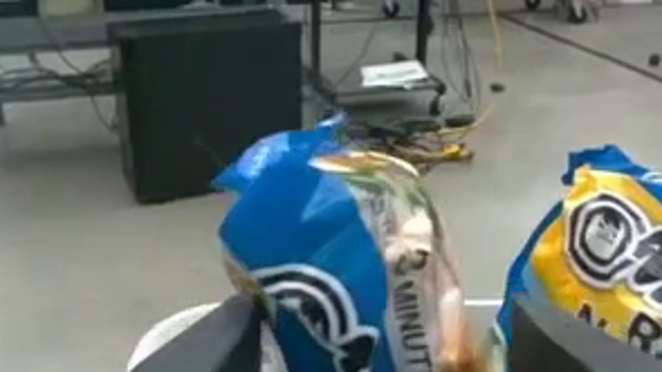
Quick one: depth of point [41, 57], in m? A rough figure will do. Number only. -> 2.91
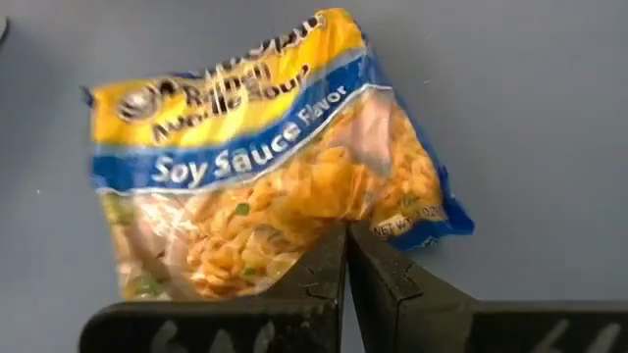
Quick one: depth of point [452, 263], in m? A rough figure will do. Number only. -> 0.12
